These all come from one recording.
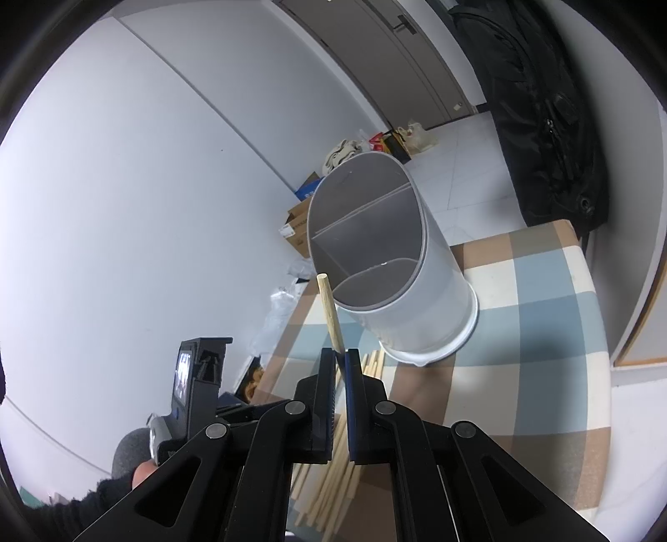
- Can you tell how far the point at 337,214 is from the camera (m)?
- about 0.239 metres
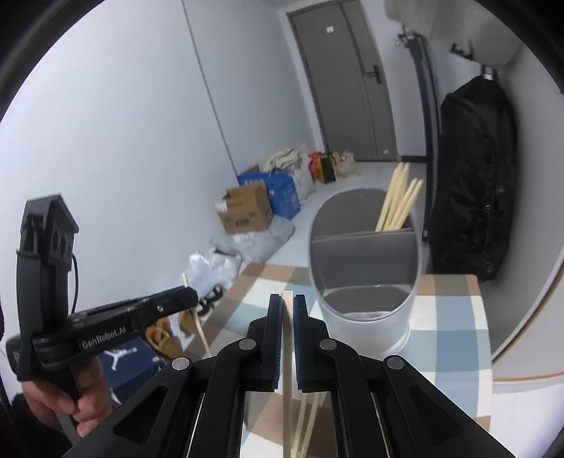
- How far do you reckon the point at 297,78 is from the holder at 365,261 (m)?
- about 2.467 metres
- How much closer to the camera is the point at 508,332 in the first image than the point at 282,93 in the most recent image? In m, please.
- 1.482 metres
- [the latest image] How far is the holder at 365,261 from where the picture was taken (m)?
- about 0.216 metres
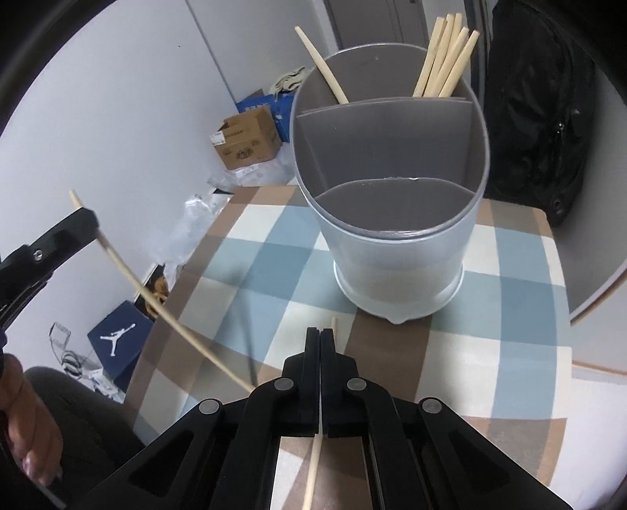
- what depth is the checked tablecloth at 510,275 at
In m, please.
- about 0.174 metres
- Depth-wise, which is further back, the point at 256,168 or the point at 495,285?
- the point at 256,168
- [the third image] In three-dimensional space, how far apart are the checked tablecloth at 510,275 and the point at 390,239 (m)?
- about 0.160 metres
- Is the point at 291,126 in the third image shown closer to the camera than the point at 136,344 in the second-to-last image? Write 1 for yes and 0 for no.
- 1
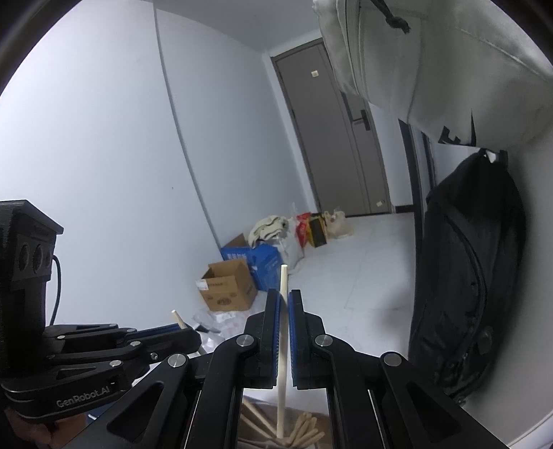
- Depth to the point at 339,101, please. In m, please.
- about 1.934 metres
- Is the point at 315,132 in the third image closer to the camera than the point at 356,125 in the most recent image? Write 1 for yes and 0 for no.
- 1
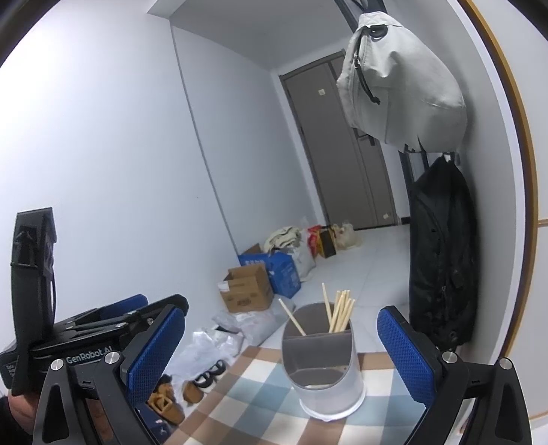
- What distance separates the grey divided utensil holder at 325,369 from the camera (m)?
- about 0.267 metres
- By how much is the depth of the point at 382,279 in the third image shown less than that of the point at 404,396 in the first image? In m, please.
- 0.088 metres
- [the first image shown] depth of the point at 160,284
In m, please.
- about 0.856 metres
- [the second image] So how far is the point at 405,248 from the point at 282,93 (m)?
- about 2.057 metres
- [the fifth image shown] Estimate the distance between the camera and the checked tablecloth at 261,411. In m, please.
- about 0.319 metres
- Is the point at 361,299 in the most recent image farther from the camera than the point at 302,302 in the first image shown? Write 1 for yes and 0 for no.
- 1
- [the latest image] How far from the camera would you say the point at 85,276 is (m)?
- about 0.747 metres
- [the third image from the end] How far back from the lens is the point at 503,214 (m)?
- about 0.211 metres
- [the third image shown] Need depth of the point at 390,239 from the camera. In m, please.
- about 0.108 metres
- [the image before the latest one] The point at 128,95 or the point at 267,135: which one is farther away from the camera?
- the point at 267,135
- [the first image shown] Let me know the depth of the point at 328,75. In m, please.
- about 1.697 metres
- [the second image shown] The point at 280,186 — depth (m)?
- about 1.317 metres
